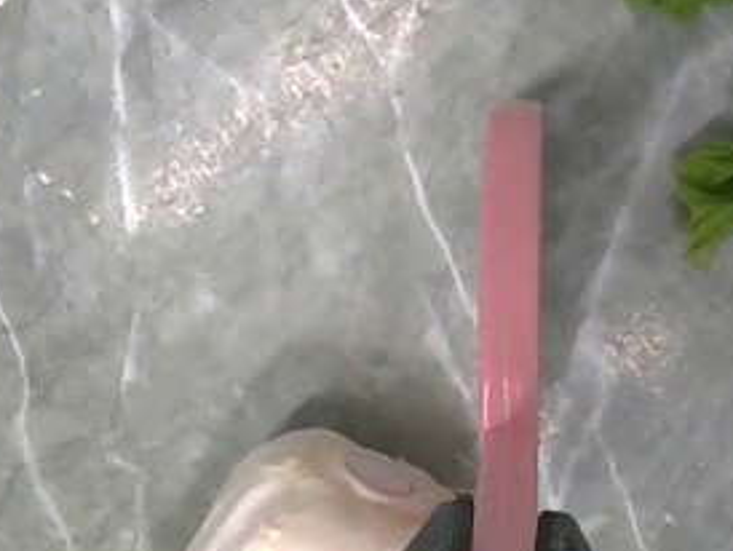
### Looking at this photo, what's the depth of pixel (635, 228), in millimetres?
283mm.

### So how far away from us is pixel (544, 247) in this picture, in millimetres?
289mm.

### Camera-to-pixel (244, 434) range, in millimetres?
315mm.

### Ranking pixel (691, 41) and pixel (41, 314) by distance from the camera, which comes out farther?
Pixel (41, 314).

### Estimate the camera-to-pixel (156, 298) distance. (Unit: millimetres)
308mm.

